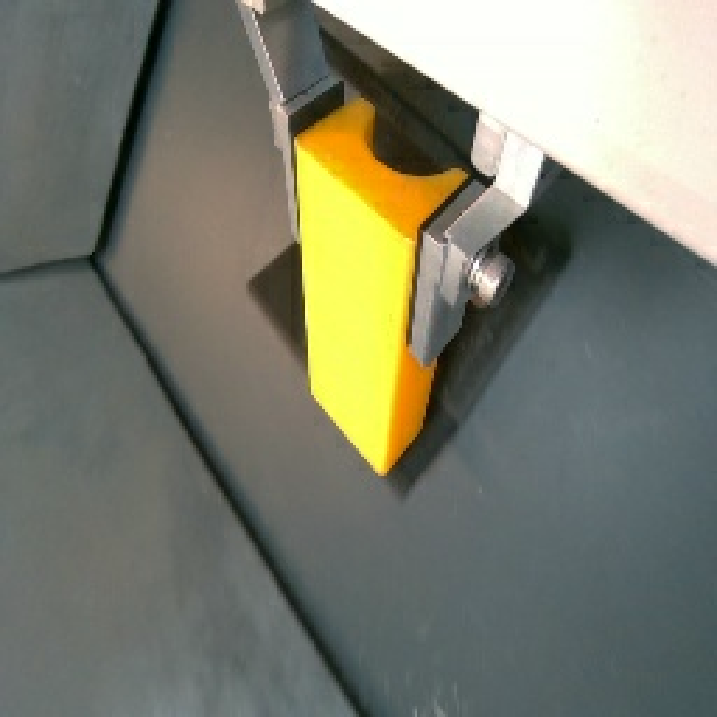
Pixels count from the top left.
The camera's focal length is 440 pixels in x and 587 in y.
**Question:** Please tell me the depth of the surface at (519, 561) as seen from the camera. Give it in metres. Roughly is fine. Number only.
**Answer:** 0.21

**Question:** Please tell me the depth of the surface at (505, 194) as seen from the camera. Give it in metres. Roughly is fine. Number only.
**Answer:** 0.10

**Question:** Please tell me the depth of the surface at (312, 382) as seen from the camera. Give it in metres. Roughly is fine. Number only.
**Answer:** 0.20

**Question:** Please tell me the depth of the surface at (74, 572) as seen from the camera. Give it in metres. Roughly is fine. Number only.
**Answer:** 0.29

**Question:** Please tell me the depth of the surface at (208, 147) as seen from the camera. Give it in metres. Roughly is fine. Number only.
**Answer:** 0.30

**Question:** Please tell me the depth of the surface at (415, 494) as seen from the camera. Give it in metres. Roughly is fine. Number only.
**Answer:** 0.24

